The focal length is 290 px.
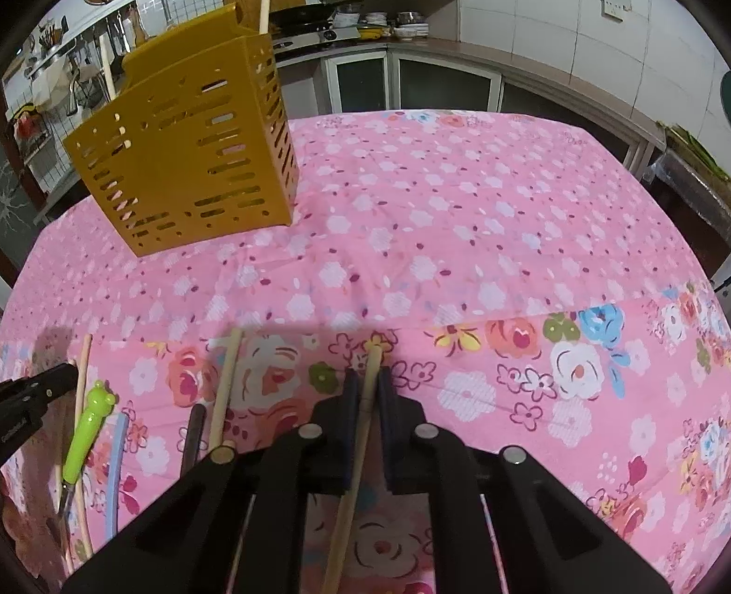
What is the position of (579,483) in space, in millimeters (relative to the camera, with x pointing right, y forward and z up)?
(101, 85, -88)

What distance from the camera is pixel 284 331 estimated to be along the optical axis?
14.3cm

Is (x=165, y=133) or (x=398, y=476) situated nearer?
(x=398, y=476)

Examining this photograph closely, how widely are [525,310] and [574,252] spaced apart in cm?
7.6

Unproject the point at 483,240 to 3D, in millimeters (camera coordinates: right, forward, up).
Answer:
(75, 169, 36)

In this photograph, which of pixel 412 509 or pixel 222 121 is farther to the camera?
pixel 222 121

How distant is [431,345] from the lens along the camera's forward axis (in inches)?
5.24

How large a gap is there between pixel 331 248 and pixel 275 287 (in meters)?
0.04

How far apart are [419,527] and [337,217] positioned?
0.18 m

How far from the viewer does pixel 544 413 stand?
4.26 inches

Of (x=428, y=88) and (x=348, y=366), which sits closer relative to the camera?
(x=348, y=366)

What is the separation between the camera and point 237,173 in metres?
0.15

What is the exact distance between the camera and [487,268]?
157mm

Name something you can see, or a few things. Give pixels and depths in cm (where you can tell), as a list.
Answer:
- pink floral tablecloth (458, 238): 17.1 cm
- pale stick (264, 13)
- mustard-yellow slotted plastic utensil holder (188, 149): 13.2 cm

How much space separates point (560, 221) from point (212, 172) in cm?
24.9

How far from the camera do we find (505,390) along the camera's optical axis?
117 mm

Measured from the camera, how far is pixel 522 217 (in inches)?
7.18

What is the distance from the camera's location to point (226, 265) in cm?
17.2
